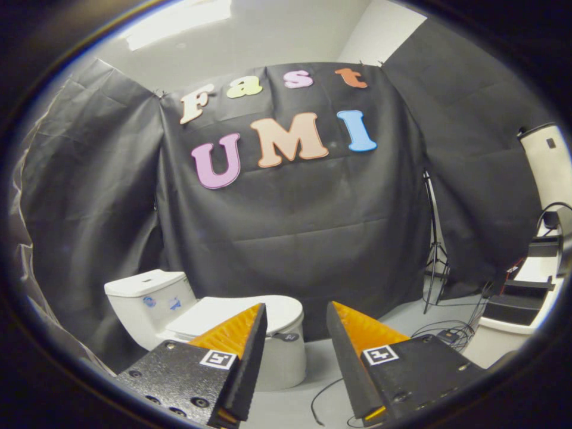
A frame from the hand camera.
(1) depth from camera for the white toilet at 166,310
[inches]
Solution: It's about 18.2 inches away.
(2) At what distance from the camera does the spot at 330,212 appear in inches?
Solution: Approximately 33.1 inches.
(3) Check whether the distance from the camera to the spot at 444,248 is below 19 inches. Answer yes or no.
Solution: no
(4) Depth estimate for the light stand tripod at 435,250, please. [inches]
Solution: Estimated at 32.5 inches.
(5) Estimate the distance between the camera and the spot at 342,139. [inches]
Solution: 35.2 inches.
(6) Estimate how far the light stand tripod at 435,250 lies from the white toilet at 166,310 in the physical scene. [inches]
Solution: About 51.6 inches apart.
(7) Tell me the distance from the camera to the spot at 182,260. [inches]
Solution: Maybe 33.6 inches.
